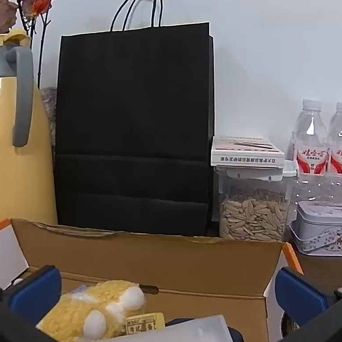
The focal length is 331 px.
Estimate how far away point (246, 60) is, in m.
0.531
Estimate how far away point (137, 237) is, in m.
0.345
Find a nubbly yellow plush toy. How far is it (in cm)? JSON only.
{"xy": [97, 314], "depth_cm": 21.9}
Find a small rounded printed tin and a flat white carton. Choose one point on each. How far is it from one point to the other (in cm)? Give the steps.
Small rounded printed tin: pixel (330, 232), depth ≈ 43.3 cm
Flat white carton: pixel (245, 151), depth ≈ 41.9 cm
Offset in the image plane ≈ 17.3 cm
Depth offset = 43.3 − 41.9 = 1.4 cm
Distance = √(offset in the image plane² + depth offset²) = √(17.3² + 1.4²) = 17.4 cm
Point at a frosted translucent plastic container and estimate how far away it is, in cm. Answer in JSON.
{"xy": [169, 340], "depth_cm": 16.9}
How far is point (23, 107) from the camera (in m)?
0.353
